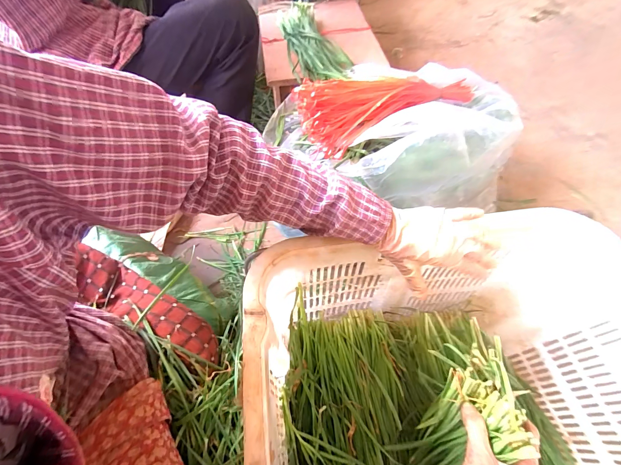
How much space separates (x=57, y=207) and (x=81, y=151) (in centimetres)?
6.9

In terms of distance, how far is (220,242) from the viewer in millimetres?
822

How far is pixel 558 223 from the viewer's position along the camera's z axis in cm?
40.9

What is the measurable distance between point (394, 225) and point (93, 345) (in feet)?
1.280

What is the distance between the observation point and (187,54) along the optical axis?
0.630 metres

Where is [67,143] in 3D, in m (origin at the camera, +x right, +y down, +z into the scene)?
(-0.160, -0.059, 0.193)

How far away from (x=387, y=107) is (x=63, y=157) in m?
0.535

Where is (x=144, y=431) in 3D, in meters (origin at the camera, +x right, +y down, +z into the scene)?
(-0.190, 0.227, 0.336)

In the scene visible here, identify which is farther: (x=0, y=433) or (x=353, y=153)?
(x=353, y=153)

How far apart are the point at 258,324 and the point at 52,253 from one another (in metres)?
0.196

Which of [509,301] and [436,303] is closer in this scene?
[509,301]

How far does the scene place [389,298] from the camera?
1.863 feet

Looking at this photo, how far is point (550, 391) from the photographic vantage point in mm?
507

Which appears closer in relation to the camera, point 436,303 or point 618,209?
point 436,303

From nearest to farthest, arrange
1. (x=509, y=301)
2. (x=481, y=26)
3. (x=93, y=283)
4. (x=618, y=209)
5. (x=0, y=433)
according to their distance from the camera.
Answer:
1. (x=0, y=433)
2. (x=93, y=283)
3. (x=509, y=301)
4. (x=618, y=209)
5. (x=481, y=26)

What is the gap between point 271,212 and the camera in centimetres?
33.6

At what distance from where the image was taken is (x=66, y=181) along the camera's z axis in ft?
0.665

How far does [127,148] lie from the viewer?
8.92 inches

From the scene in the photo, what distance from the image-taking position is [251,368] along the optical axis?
11.96 inches

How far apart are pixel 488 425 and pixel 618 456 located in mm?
245

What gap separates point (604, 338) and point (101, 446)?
0.622 m

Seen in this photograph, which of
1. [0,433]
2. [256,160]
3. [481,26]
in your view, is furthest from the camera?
[481,26]

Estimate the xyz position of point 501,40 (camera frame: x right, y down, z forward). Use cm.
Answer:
(88.3, -89.4, 144.8)
